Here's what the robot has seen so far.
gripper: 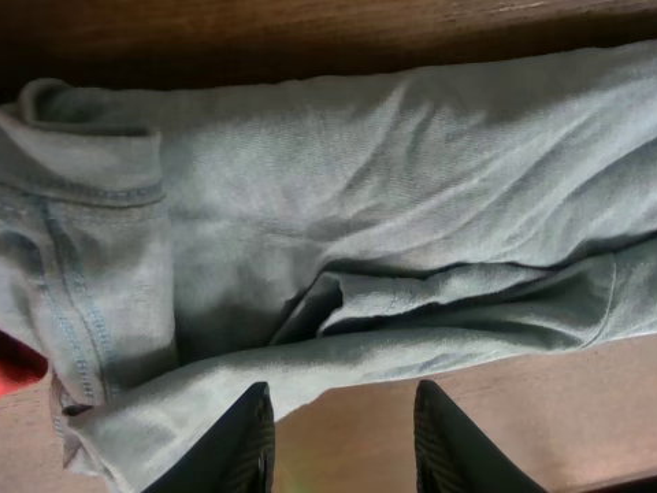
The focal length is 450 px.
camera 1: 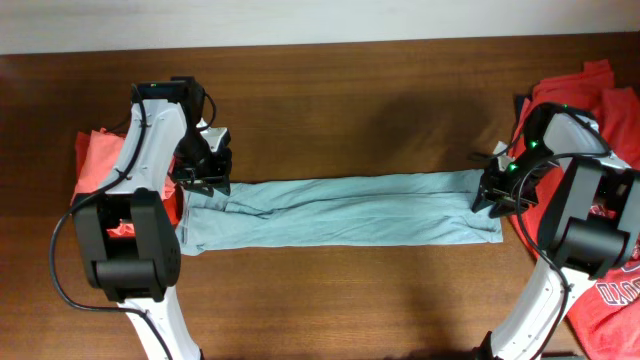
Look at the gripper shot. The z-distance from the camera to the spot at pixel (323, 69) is 12.7 centimeters.
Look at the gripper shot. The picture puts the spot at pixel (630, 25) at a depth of 13.2 centimeters.
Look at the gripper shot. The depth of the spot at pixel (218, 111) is 11.9 centimeters.
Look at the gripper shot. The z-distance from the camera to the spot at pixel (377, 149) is 13.0 centimeters.
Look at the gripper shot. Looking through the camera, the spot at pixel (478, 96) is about 12.8 centimeters away.
